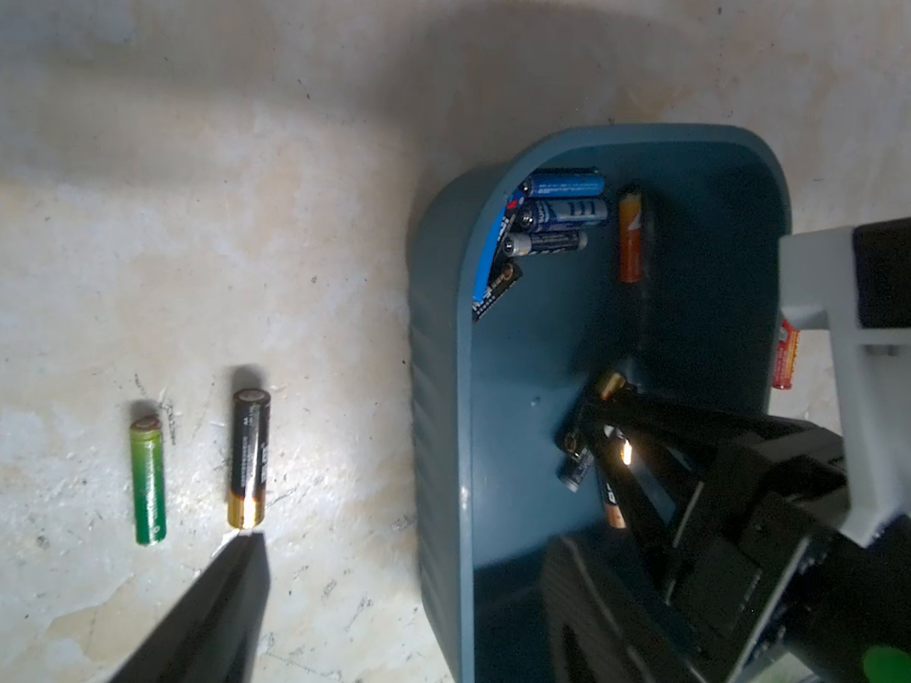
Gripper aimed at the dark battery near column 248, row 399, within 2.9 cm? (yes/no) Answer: no
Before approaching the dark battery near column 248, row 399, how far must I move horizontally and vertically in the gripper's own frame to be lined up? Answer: left: 6.3 cm and down: 2.6 cm
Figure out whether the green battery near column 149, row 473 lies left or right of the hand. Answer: left
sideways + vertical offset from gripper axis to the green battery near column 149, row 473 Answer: left: 9.5 cm and down: 4.3 cm
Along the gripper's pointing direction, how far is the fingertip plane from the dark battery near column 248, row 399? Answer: approx. 7.8 cm
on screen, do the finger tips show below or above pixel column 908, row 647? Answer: above
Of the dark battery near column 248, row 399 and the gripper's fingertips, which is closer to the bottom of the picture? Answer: the gripper's fingertips
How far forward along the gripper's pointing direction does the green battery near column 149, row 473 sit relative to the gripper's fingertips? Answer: approx. 6.1 cm
